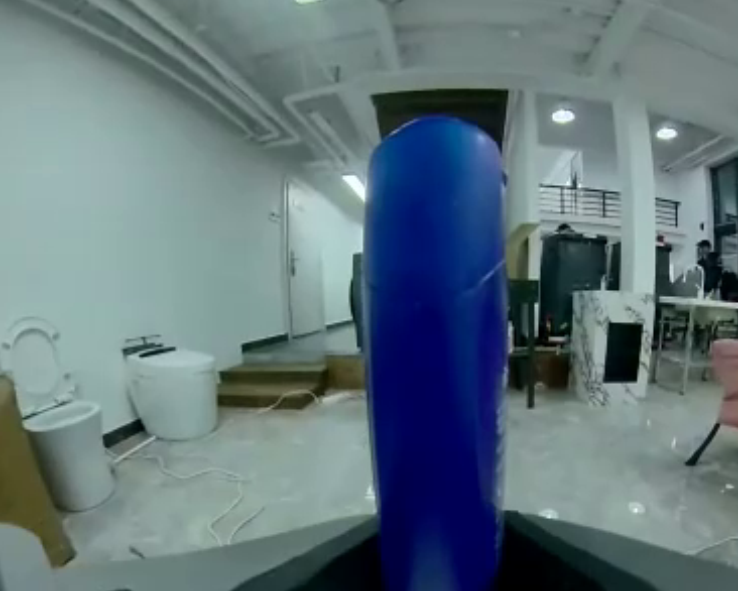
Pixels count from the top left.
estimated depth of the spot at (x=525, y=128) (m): 2.47
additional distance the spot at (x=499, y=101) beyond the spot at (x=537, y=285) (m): 1.04
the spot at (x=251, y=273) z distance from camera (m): 3.38
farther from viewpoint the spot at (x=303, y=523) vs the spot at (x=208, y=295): spot at (x=208, y=295)
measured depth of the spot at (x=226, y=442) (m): 1.65
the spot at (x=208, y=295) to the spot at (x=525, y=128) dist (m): 3.20
